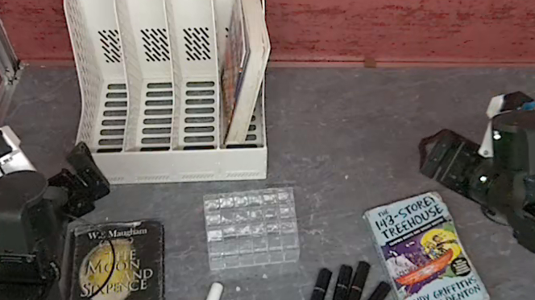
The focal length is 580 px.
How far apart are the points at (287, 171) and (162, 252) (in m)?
0.27
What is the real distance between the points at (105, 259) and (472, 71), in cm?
82.6
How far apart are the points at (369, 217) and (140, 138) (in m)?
0.45
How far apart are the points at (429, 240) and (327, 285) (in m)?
0.18
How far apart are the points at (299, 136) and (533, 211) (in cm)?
57.0
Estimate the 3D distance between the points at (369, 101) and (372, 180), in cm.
18.9
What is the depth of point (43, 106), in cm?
116.8
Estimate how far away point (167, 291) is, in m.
0.92
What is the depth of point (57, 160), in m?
1.09
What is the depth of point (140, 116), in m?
1.14
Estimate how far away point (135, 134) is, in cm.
111.1
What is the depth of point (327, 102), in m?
1.18
